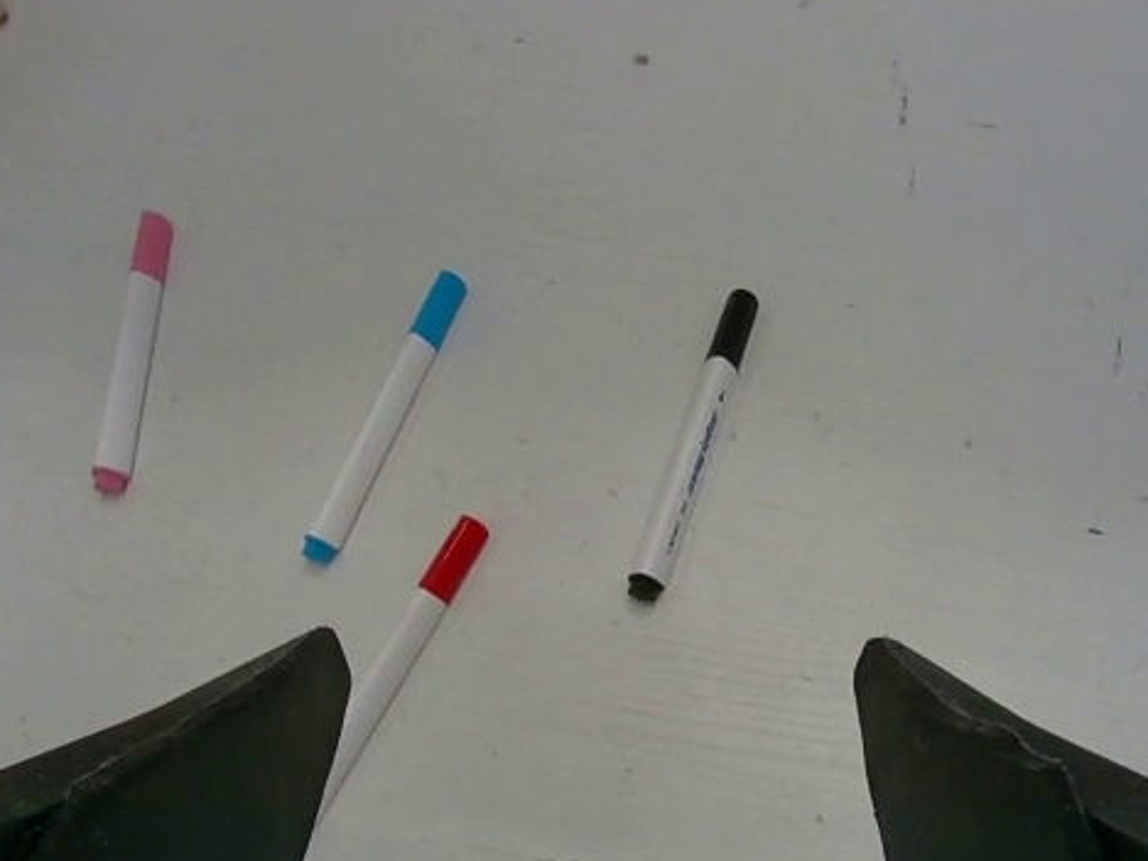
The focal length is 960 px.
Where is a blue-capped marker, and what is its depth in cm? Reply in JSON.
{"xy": [325, 540], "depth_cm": 34.1}
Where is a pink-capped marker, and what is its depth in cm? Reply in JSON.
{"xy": [155, 234], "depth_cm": 39.6}
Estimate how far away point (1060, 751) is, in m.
0.10
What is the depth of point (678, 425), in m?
0.35
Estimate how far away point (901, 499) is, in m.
0.34
